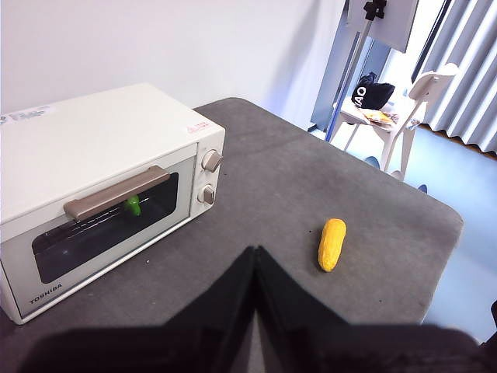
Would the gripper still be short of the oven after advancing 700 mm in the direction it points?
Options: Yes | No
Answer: No
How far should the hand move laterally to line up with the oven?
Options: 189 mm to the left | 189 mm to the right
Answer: 189 mm to the left
